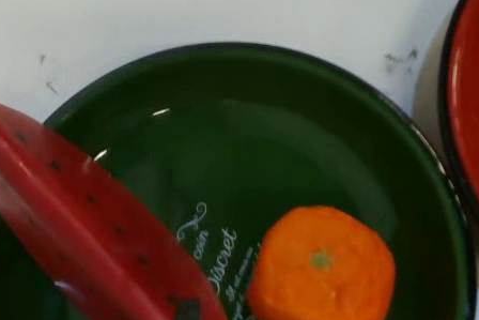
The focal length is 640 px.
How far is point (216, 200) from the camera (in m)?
0.32
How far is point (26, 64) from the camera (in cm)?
36.7
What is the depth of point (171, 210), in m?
0.32
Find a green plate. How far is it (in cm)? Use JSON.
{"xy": [227, 136], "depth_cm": 32.9}
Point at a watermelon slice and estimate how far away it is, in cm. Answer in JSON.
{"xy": [110, 256], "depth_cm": 24.2}
